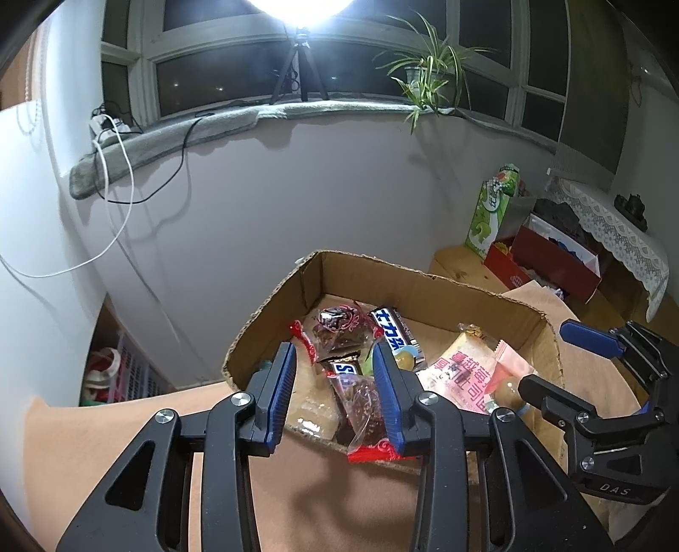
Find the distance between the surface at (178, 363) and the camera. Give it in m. 0.715 metres
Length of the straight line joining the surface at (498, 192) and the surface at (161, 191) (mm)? 873 millimetres
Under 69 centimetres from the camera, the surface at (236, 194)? yep
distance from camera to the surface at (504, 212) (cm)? 64.4 centimetres
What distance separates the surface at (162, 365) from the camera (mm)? 695 millimetres
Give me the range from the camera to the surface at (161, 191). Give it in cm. 41.1 centimetres
